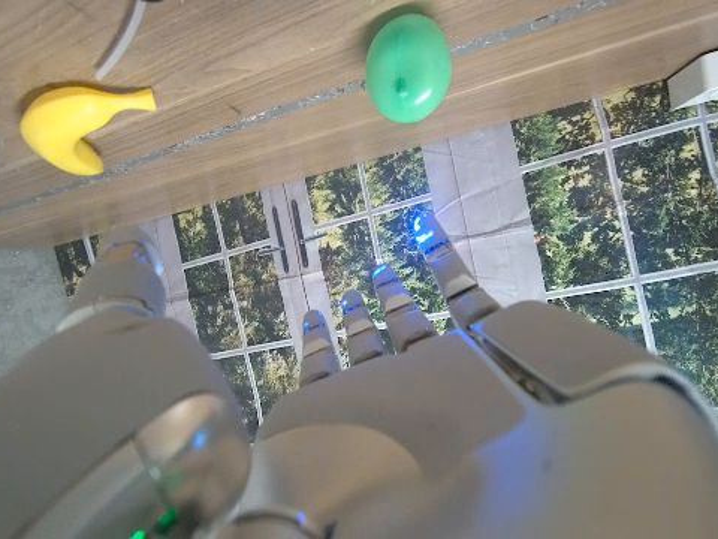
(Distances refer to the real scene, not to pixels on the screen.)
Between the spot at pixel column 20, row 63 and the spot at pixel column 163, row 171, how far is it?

24.9 cm

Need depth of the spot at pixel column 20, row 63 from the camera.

24.5 cm

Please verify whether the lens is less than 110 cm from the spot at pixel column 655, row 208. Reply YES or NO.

YES

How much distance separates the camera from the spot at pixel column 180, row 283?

75.3 cm

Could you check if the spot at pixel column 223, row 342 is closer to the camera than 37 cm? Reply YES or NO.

NO

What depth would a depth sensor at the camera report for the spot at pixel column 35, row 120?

27.0 cm

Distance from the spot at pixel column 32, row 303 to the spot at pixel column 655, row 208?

126.3 cm

